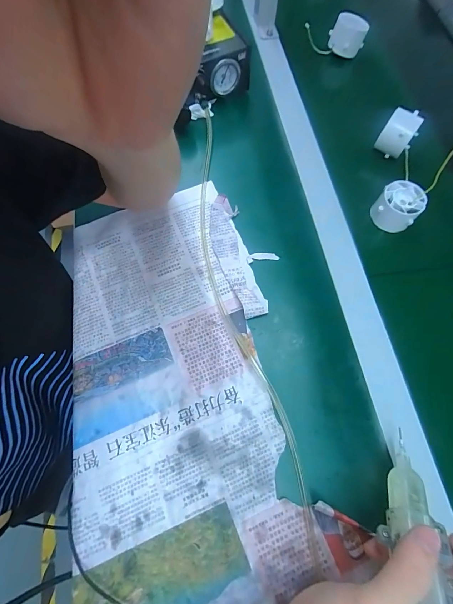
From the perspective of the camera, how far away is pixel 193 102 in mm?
408

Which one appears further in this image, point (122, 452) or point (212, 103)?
point (212, 103)

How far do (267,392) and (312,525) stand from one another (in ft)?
0.394

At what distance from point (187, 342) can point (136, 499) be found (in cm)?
15.5

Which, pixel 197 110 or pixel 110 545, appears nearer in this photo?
pixel 110 545

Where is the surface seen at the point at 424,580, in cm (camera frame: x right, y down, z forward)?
(11.6, 16.3, 16.3)

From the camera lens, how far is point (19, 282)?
0.266 m

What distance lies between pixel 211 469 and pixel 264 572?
3.57 inches

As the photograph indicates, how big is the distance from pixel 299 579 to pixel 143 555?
0.447 ft

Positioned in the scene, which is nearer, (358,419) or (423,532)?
(423,532)

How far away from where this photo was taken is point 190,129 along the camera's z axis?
43.0 cm

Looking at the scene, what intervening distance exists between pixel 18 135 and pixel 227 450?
31.3 cm

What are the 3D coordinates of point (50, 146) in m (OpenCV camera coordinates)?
(-0.145, -0.128, 0.239)

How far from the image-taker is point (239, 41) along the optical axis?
1.269 ft

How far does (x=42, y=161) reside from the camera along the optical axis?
243 mm

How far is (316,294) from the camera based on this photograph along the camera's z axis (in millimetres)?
357

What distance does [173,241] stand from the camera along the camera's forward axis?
0.355 m

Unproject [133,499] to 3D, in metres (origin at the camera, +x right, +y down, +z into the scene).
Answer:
(-0.087, 0.184, 0.263)

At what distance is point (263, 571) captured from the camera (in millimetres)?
240

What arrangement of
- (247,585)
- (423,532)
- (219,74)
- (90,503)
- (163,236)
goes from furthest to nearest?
(219,74) > (163,236) > (90,503) > (247,585) > (423,532)

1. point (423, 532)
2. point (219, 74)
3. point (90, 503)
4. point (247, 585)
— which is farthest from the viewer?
point (219, 74)

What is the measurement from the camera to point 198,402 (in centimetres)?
29.0

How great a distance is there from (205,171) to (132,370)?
0.312 metres
